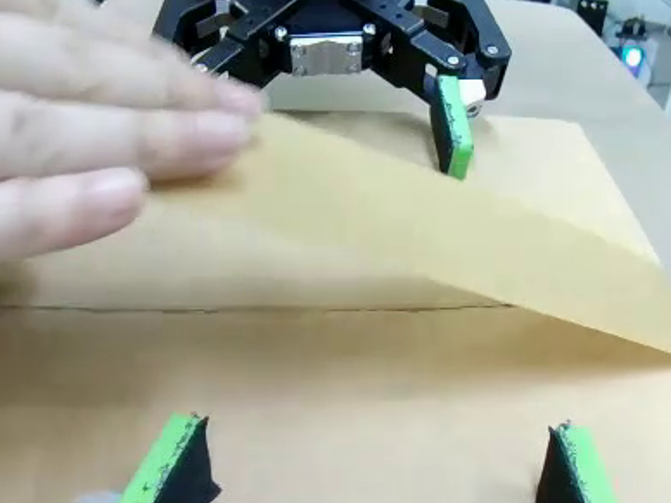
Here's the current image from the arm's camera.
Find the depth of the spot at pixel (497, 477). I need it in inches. Around 5.5in.
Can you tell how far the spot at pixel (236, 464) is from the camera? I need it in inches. Around 5.5in.
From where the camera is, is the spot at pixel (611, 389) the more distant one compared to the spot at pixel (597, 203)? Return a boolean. False
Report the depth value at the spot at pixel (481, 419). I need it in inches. Around 6.0in.
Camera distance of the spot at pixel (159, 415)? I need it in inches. Around 6.1in.
